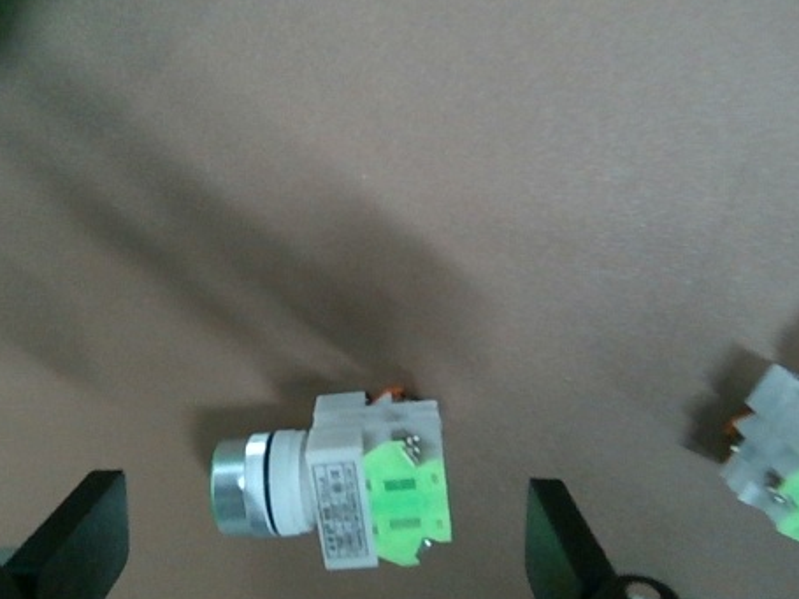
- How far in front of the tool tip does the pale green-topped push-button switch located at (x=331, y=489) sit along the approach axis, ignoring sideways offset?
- 0.009 metres
